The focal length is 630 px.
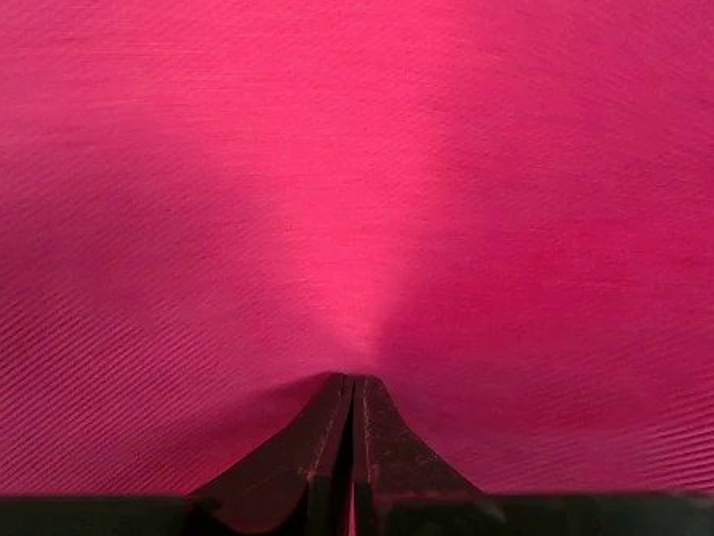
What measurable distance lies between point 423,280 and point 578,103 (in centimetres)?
4.9

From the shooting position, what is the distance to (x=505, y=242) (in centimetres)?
13.3

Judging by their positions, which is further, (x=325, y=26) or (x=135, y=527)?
(x=325, y=26)

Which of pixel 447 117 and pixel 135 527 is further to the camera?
pixel 447 117

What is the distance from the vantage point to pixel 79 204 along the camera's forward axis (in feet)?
0.421

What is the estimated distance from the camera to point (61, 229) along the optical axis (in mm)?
128

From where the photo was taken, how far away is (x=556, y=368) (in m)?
0.134

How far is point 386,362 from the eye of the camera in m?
0.140

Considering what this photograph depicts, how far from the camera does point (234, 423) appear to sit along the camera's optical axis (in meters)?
0.142

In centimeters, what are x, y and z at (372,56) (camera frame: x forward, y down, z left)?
(13.2, -4.3, -0.3)

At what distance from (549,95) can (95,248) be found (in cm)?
9.8

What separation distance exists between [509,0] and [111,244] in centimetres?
9.5

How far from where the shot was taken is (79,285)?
0.427 ft

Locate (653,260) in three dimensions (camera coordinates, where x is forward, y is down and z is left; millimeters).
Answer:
(130, -2, -63)

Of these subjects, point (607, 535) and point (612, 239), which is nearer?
point (607, 535)

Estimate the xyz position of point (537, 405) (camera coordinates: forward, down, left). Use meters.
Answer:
(0.137, 0.031, -0.040)

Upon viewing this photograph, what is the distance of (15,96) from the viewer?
0.124 meters

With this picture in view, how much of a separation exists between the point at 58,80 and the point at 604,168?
11.0 centimetres

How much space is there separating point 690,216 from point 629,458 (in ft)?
0.177

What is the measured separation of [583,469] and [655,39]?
9.2 cm

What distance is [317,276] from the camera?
13.8cm
